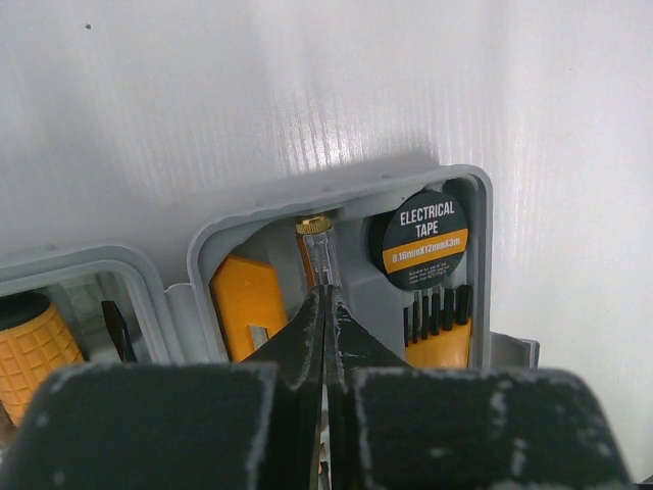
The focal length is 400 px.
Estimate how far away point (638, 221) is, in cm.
24.8
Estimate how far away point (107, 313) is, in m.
0.141
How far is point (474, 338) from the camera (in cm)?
21.1
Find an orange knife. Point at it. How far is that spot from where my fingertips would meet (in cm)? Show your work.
Where the fingertips would meet: pixel (325, 295), depth ~ 14.9 cm
Orange knife: pixel (245, 296), depth ~ 15.6 cm
Ahead = object depth - fingertip depth = 15.6 - 14.9 = 0.7 cm
Right of the fingertips ~ -3.1 cm
Down from the fingertips ~ 0.1 cm
Total distance = sqrt(ahead**2 + right**2 + down**2) = sqrt(0.7**2 + (-3.1)**2 + 0.1**2) = 3.2 cm
